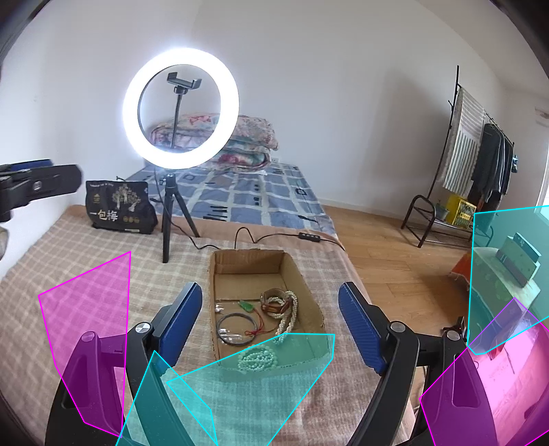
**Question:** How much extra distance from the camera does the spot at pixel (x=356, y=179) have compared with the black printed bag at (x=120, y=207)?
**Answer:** about 123.8cm

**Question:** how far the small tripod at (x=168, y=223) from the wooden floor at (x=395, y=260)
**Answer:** about 133.8cm

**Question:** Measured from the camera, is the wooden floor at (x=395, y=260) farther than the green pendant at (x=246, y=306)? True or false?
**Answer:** true

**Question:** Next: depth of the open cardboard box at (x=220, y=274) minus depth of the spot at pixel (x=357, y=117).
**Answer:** about -99.5cm

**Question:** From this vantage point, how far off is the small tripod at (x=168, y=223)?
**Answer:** about 45.1cm

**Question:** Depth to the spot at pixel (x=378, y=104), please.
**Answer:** about 135.9cm

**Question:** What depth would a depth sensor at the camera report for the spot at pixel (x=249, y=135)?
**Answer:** about 102.8cm

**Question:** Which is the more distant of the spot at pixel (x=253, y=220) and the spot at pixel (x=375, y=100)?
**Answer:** the spot at pixel (x=375, y=100)

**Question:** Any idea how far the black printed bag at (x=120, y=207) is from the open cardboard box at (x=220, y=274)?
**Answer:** about 34.5cm

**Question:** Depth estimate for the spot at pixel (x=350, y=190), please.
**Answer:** about 176.9cm

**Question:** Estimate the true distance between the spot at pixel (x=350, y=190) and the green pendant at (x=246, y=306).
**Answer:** about 165.5cm

